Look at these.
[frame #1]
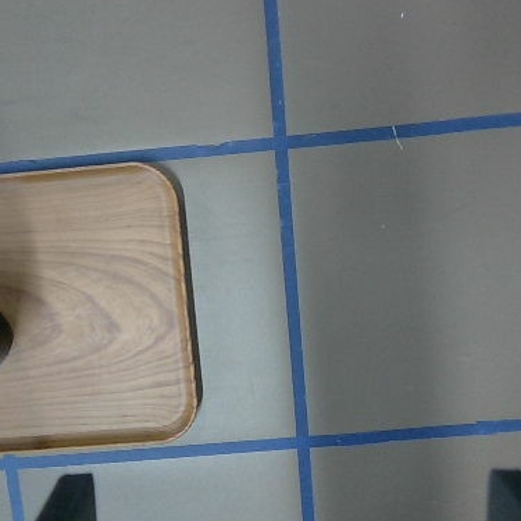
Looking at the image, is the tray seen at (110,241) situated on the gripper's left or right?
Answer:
left
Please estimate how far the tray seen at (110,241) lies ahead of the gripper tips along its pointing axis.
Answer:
approximately 347 millimetres
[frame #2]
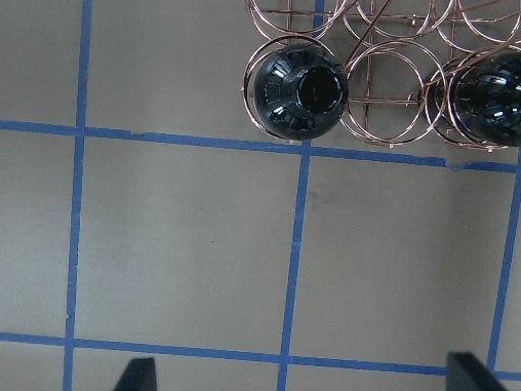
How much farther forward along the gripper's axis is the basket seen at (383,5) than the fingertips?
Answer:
approximately 359 millimetres
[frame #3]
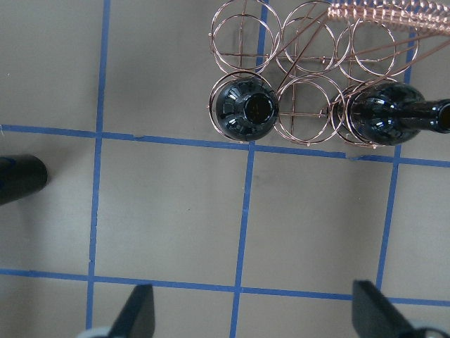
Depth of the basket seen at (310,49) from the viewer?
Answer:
approximately 509 millimetres
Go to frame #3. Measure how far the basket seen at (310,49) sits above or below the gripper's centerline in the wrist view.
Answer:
up by 212 millimetres
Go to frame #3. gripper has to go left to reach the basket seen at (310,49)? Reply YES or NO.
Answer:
NO
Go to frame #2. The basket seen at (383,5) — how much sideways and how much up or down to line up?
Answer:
right by 114 millimetres and up by 219 millimetres
